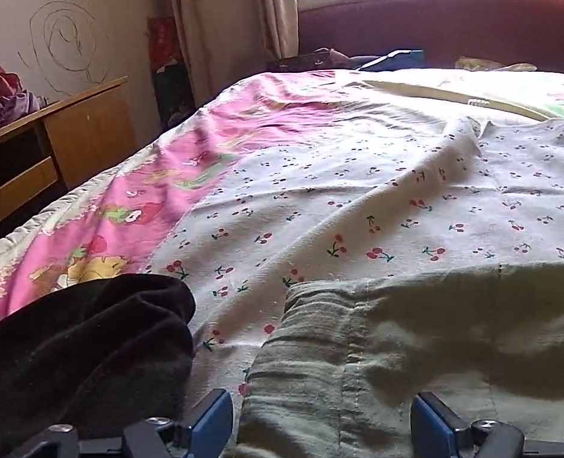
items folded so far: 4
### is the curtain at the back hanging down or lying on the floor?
it's hanging down.

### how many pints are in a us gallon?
there are 8 pints in a us gallon.

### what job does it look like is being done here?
it looks like clothes or cloths are being handled on a bed, maybe to fold or sort them.

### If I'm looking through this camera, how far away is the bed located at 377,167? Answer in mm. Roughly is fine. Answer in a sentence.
The bed located at 377,167 appears at a camera distance of 421 millimetres.

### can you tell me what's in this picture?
a bed with a cherry-print sheet and a pink patterned cover, with a dark cloth and a greenish cloth up close near the gripper, and some wooden furniture and a scribbled-on wall off to the left.

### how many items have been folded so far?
4 items have been folded so far.

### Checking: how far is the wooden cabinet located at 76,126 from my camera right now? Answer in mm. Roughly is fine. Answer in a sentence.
The distance between the lens and the wooden cabinet located at 76,126 is 1149 millimetres.

